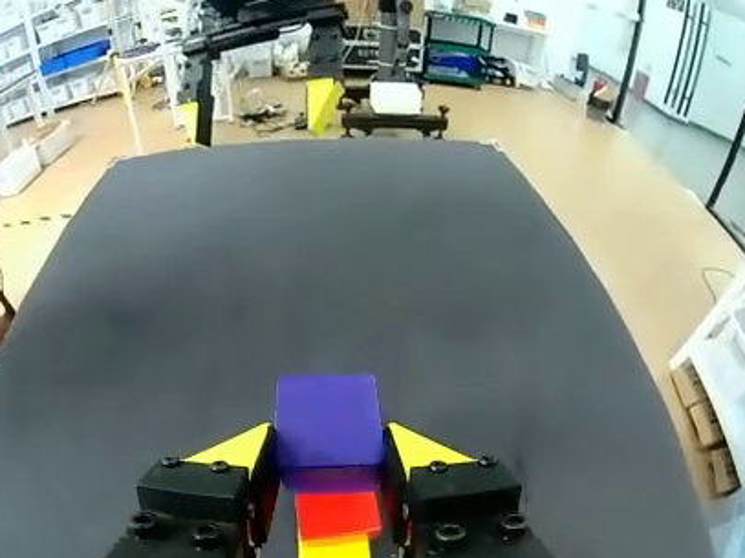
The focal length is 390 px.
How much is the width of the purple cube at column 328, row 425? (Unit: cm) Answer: 2.9 centimetres
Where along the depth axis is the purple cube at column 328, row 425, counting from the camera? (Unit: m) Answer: 0.098 metres
